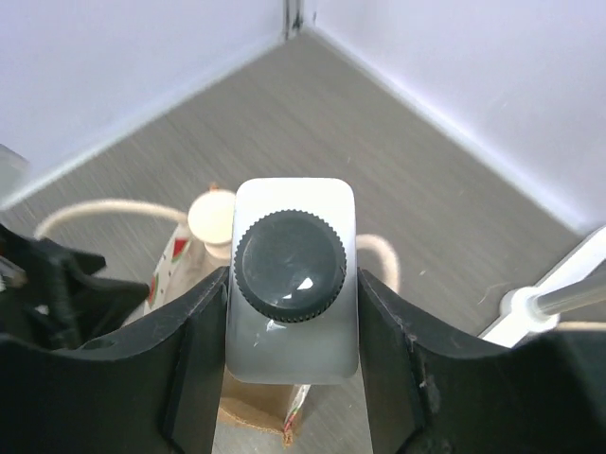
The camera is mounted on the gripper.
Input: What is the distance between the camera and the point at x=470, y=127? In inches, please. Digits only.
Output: 22.9
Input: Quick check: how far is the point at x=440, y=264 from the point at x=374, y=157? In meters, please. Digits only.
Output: 0.190
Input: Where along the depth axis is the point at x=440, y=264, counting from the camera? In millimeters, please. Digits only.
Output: 499
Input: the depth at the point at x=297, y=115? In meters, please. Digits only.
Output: 0.609
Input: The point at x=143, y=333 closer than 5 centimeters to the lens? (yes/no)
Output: No.
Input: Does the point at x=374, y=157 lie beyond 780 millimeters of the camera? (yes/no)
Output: No.
